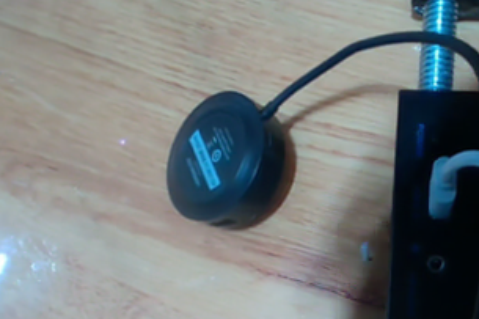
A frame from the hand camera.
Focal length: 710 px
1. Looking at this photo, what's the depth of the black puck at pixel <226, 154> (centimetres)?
Roughly 30.8 cm
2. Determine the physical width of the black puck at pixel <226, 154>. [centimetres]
Roughly 5.3 cm
